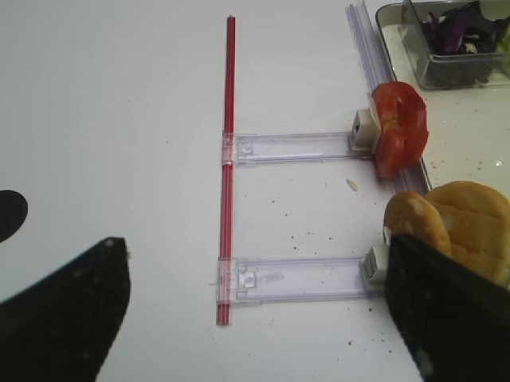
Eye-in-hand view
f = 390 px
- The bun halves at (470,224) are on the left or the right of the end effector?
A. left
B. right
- B. right
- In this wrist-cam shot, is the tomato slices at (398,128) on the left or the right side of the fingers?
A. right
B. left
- A. right
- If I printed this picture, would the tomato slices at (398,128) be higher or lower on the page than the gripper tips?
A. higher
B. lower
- A. higher
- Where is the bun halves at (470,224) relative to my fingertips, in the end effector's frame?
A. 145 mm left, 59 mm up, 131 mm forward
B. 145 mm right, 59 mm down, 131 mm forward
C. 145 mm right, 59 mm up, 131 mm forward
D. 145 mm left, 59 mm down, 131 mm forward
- B. 145 mm right, 59 mm down, 131 mm forward
